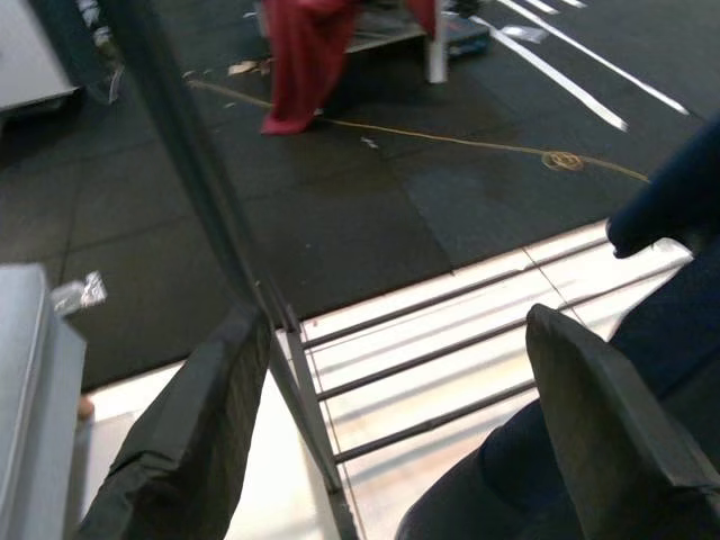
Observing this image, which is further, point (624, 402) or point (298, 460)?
point (298, 460)

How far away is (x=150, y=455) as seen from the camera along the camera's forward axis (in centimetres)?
6.2

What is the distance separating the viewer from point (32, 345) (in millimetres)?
619

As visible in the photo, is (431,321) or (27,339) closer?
(27,339)

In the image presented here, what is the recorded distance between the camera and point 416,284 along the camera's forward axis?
1018 millimetres

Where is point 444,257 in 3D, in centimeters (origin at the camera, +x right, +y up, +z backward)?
(18.6, 3.3, -105.5)

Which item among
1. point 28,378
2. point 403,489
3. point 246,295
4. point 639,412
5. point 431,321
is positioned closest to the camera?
point 639,412

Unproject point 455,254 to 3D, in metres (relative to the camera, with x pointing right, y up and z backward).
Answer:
(0.209, 0.038, -1.055)

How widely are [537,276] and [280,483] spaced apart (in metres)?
0.660

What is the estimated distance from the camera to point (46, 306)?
2.288 ft

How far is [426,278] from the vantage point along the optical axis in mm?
1023

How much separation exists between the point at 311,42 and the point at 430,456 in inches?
41.28

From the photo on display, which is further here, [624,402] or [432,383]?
[432,383]

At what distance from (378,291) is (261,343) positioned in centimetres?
91.5

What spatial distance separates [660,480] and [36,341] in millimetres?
753

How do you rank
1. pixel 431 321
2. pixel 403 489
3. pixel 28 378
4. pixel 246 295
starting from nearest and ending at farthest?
1. pixel 246 295
2. pixel 28 378
3. pixel 403 489
4. pixel 431 321

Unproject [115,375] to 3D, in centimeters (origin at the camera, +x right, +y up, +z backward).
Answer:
(-50.8, -21.2, -93.7)

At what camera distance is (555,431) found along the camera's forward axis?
0.091 meters

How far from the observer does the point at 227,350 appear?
0.081 metres

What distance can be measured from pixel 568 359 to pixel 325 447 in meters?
0.655

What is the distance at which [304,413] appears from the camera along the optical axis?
46.3cm

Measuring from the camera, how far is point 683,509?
61mm

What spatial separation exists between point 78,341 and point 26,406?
0.248m
